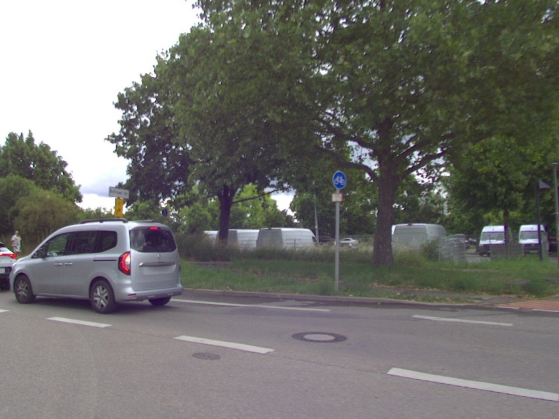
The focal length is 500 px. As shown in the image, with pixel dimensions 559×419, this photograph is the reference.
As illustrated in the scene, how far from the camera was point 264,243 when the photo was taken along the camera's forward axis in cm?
3046

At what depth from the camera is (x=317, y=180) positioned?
25.7 meters

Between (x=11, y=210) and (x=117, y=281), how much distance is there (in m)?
25.7

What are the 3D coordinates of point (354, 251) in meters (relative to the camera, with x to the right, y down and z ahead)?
(3.63, 2.05, 25.64)

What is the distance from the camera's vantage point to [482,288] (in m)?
12.9

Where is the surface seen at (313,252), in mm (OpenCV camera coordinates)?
(1648, 2170, 26179)

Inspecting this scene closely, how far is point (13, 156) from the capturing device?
121 feet

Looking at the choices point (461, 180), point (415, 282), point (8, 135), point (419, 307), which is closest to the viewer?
point (419, 307)

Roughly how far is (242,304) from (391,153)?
956cm

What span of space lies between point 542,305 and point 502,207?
17.8 meters

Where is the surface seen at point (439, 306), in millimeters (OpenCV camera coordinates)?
(3210, 1938, 10793)

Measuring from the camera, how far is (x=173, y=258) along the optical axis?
32.7 feet

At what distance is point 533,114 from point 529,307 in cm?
455

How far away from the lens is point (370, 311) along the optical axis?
33.3 ft

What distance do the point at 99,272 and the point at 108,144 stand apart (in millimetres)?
20171

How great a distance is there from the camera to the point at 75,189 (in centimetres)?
4084

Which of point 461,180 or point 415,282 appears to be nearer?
point 415,282

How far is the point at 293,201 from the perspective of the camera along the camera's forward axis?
58.5m

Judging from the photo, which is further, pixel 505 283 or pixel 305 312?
pixel 505 283

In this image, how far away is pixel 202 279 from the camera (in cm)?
1441

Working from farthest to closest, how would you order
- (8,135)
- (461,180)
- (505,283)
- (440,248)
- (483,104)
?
(8,135)
(461,180)
(440,248)
(505,283)
(483,104)

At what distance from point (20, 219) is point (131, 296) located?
25.4 metres

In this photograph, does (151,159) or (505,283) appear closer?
(505,283)
